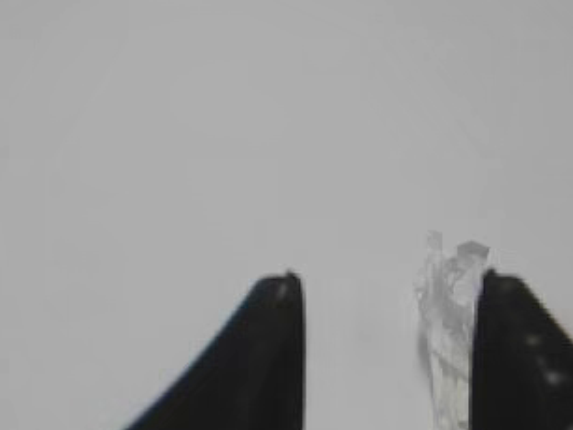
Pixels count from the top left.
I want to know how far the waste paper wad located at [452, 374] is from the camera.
382mm

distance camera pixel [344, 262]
417mm

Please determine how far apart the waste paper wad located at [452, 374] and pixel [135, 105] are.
212mm

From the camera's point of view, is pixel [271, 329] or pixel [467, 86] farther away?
pixel [467, 86]

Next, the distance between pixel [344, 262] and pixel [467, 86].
131mm

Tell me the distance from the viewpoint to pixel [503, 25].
511mm

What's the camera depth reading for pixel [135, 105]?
477mm

